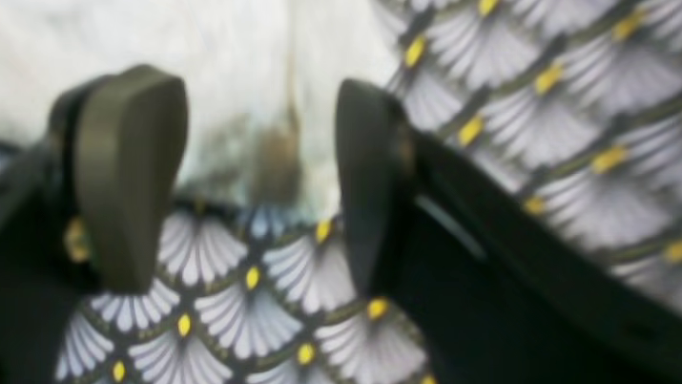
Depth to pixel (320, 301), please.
Pixel (320, 301) lies at roughly 6.7 inches from the camera.
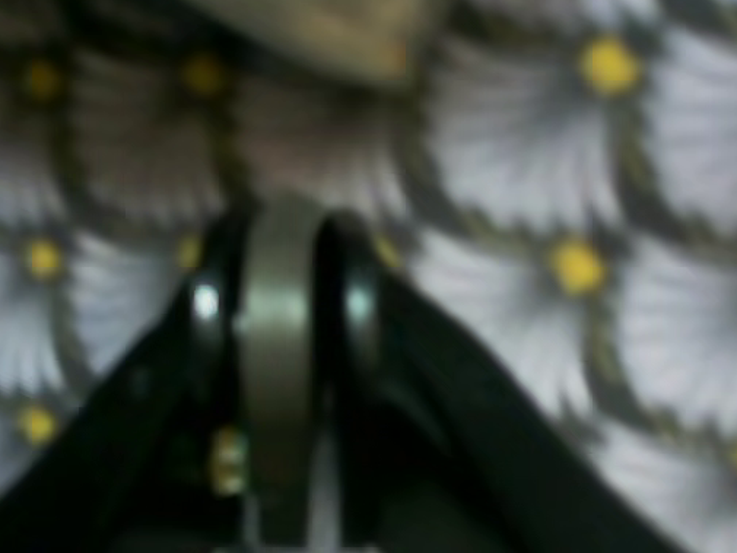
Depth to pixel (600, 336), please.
Pixel (600, 336) lies at roughly 4.2 inches from the camera.
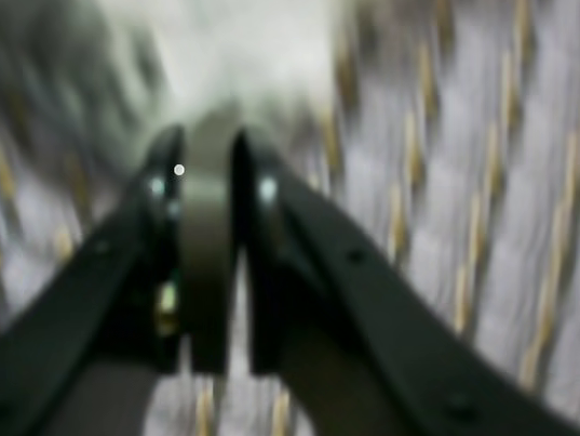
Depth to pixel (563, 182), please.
Pixel (563, 182) lies at roughly 8.4 inches from the camera.
